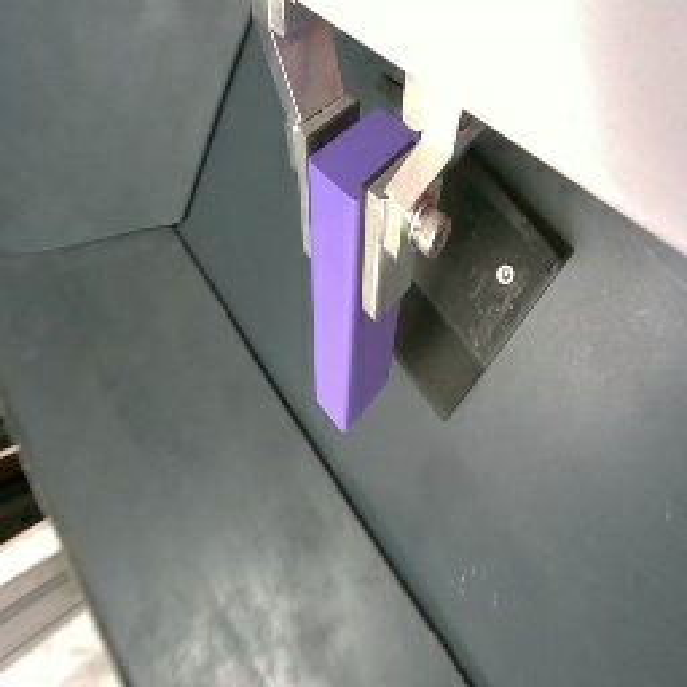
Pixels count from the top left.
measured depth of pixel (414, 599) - 34.7cm
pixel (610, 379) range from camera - 24.9cm
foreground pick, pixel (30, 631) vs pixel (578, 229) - Pixel (578, 229)
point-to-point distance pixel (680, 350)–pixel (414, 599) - 23.3cm
